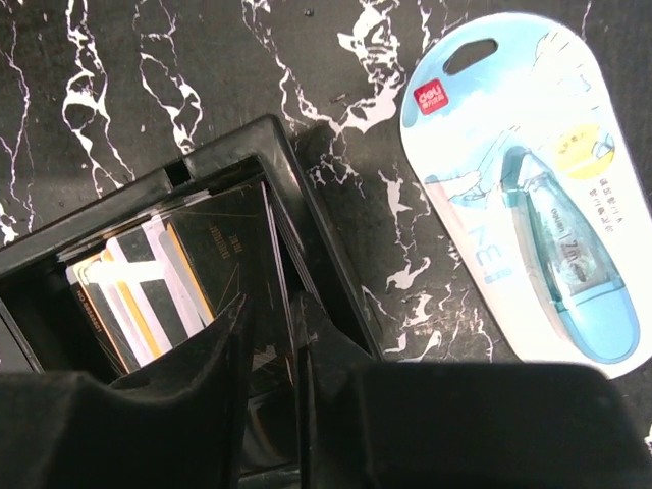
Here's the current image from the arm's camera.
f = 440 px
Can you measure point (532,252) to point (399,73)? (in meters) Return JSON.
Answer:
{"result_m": 0.097}
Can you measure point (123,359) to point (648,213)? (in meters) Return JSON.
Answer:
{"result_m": 0.249}
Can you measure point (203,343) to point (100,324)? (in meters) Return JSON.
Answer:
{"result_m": 0.147}
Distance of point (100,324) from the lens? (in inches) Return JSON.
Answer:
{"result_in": 8.4}
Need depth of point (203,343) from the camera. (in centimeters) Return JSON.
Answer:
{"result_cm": 9.5}
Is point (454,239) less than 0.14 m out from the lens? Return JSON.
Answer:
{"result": false}
